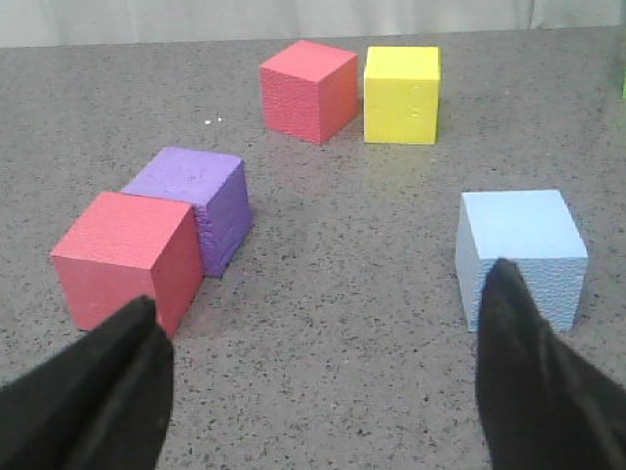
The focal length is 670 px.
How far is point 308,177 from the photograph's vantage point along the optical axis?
53.3cm

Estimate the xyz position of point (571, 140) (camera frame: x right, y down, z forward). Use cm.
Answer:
(21.7, -7.9, 55.5)

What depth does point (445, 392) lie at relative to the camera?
369 mm

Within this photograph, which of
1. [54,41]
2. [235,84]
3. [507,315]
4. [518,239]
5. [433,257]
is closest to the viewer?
[507,315]

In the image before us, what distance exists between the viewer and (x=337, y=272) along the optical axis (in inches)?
17.56

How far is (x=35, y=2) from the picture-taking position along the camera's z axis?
0.732 m

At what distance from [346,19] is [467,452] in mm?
531

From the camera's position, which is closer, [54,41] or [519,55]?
[519,55]

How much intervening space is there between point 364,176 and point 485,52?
0.849 ft

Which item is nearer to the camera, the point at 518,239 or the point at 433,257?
the point at 518,239

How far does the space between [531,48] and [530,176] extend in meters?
0.241

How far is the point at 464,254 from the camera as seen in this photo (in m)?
0.408

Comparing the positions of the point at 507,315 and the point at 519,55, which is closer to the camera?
the point at 507,315

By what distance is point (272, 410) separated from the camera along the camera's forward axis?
0.367 meters

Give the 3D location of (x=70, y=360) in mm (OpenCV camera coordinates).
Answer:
(-31, 16, 89)

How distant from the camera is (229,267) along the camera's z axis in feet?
1.499

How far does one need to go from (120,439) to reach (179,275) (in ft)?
1.048

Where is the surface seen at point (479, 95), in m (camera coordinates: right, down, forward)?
(0.157, -0.131, 0.624)

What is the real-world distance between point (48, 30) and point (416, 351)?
58.3cm

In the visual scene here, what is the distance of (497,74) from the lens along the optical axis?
0.654 metres

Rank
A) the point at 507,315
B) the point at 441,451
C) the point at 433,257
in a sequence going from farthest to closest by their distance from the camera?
the point at 433,257 > the point at 441,451 > the point at 507,315

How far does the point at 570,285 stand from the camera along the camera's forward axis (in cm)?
37.2

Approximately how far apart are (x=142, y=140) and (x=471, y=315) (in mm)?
335
